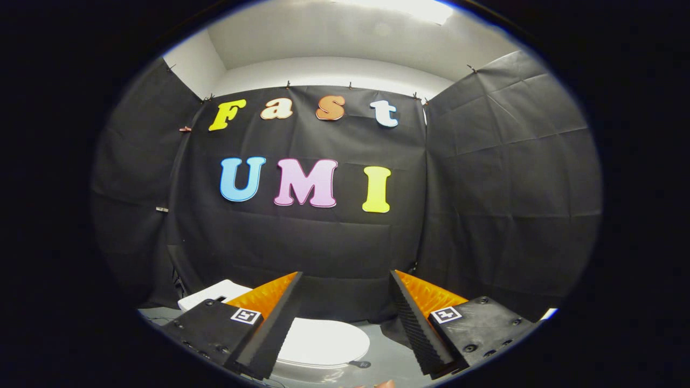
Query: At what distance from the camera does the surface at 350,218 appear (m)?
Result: The surface at 350,218 sits about 1.006 meters away.
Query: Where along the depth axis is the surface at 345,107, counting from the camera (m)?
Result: It's roughly 1.102 meters from the lens.
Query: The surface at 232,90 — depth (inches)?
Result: 40.0 inches, roughly.
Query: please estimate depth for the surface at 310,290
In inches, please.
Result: I'd say 37.1 inches.
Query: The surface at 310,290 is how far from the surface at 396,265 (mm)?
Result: roughly 585 millimeters
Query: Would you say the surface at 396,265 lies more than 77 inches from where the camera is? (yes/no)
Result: No
